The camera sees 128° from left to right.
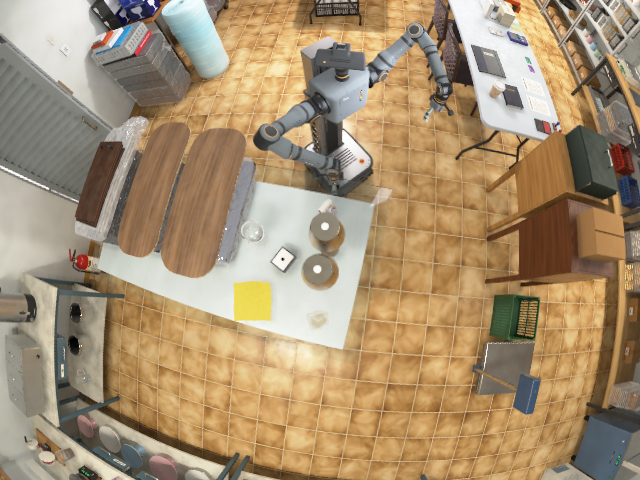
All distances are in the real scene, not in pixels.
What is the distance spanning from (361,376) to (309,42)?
3.341 m

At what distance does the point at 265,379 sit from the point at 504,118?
261.8 cm

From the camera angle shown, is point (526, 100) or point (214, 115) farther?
point (214, 115)

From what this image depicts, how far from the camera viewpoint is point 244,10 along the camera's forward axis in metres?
2.907

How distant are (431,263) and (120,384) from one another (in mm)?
3110

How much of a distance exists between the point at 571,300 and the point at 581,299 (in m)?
0.163

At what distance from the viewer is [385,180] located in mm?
2299

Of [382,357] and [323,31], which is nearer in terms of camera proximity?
[382,357]

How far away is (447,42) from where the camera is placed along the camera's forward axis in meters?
1.765

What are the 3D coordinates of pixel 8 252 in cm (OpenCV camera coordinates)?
(-250.4, 10.0, 131.9)

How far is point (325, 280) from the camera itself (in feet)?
3.133

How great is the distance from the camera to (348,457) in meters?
1.881

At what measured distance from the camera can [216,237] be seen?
1386 millimetres

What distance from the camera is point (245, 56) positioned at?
2.696 meters

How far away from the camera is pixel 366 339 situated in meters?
2.072

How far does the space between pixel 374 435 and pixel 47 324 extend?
2673 mm

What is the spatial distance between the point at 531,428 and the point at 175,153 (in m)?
3.660

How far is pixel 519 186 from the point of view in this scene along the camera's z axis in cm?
166.2

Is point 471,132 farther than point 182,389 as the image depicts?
Yes

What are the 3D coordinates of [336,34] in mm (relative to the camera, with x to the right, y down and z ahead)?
(187, -2334, 2678)

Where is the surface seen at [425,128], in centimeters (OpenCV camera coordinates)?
(96.6, -102.1, 237.3)
